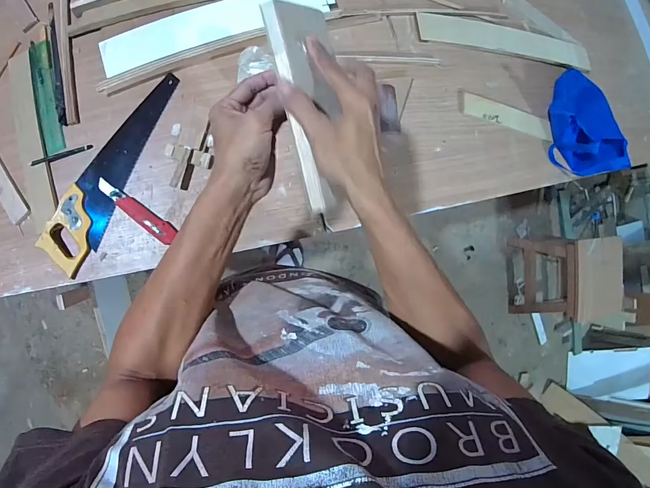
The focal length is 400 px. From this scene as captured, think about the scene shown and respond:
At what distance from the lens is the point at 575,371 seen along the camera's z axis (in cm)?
177.6

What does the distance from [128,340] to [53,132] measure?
0.523m

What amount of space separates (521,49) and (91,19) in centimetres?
97.9

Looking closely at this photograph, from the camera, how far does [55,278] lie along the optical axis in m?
0.624

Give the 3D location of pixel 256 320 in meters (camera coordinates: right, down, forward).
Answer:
(-0.065, 0.073, 0.372)

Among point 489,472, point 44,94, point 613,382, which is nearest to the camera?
point 489,472

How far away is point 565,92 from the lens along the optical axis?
0.792 m

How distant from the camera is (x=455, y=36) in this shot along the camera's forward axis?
77.8 cm

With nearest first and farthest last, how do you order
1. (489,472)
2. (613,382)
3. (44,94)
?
(489,472) < (44,94) < (613,382)

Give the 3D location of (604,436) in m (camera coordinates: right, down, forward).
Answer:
(1.463, 0.993, 1.490)

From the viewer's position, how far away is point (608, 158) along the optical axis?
73.3 centimetres

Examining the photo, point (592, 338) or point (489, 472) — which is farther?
point (592, 338)

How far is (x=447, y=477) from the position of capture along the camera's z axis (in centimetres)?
18.4

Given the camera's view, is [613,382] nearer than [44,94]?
No

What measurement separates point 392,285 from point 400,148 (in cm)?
43.6

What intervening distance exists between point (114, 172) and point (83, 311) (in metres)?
1.016

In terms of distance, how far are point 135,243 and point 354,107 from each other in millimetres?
499

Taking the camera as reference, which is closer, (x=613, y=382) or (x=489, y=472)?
(x=489, y=472)

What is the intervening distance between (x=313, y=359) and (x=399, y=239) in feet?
0.442

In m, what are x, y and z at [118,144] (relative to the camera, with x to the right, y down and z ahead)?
(-0.375, -0.181, 0.640)

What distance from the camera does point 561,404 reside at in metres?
1.727

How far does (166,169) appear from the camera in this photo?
0.664m

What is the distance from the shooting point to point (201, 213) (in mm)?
354
